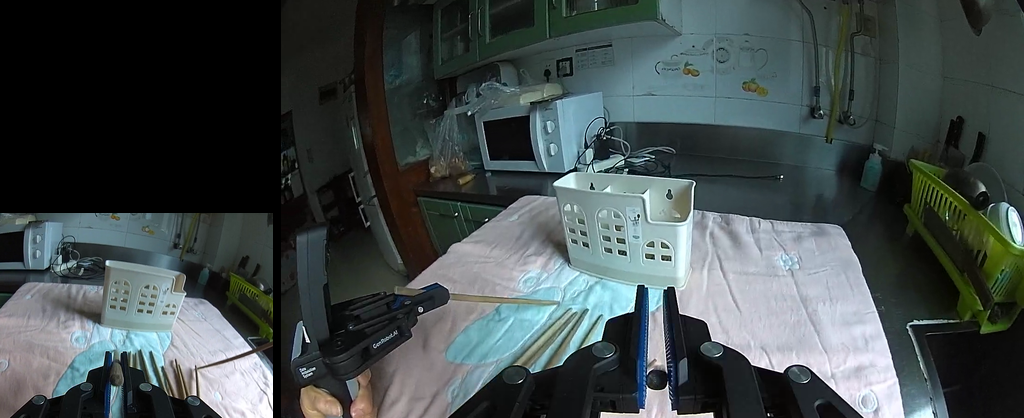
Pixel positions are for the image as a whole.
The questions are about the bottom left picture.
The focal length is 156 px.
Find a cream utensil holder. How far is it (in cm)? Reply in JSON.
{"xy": [142, 300], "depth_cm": 33.2}
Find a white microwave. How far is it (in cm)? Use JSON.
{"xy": [15, 246], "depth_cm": 60.0}
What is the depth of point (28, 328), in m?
0.308
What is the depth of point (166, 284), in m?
0.315
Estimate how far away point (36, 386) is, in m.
0.200
